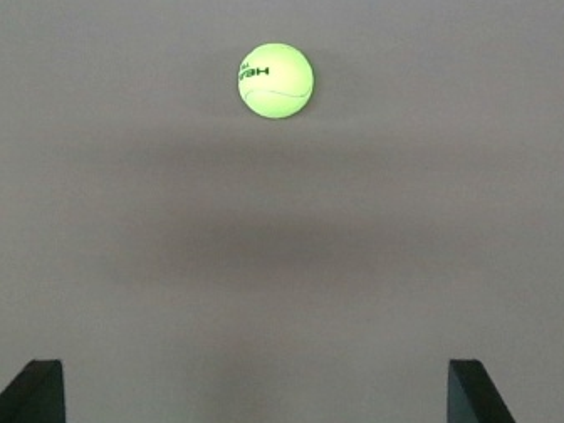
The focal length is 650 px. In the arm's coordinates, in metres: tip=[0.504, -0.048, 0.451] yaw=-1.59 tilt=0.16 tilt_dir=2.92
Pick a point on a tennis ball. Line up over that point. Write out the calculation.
Tennis ball: at (277, 71)
Spot straight below the gripper: (301, 83)
Error right in the picture ~ -0.020 m
Error up in the picture ~ 0.012 m
Picture right, in the arm's axes = (cos(yaw), sin(yaw)) = (cos(-1.59), sin(-1.59)) = (-0.019, -1.000)
Picture up, in the arm's axes = (-sin(yaw), cos(yaw)) = (1.000, -0.019)
Move = error right * picture right + error up * picture up = -0.020 * (-0.019, -1.000) + 0.012 * (1.000, -0.019) = (0.012, 0.020) m
Goal = tip + move = (0.504, -0.048) + (0.012, 0.020) = (0.516, -0.028) m
Distance to move = sqrt(0.012**2 + 0.020**2) = 0.023 m
Lined up before moving (within 0.02 m)? 0.023 >= 0.02, so no
